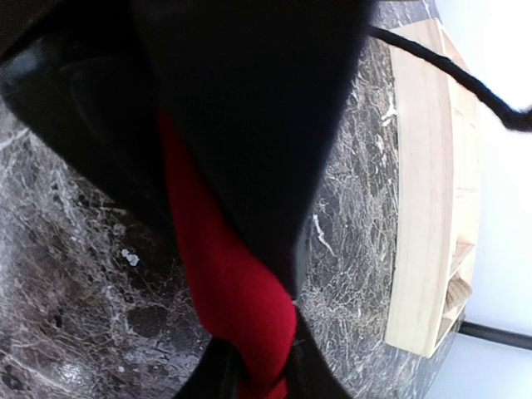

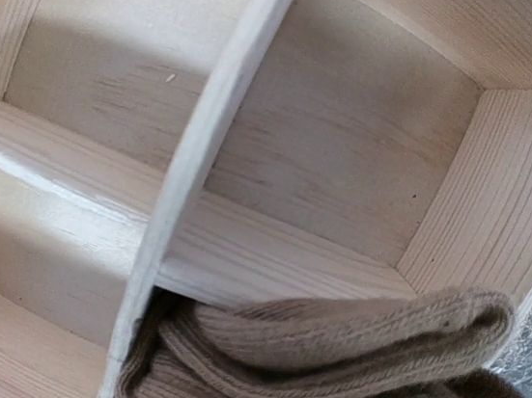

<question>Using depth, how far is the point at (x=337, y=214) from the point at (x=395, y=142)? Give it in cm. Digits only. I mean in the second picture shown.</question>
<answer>2.9</answer>
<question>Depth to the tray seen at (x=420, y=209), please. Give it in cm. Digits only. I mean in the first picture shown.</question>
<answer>21.8</answer>
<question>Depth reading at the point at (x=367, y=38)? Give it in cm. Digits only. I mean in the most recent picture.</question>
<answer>8.6</answer>
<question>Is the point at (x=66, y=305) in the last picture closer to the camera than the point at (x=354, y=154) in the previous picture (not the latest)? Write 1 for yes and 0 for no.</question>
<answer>1</answer>
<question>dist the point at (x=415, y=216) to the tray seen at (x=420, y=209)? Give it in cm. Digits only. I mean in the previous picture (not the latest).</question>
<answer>0.8</answer>
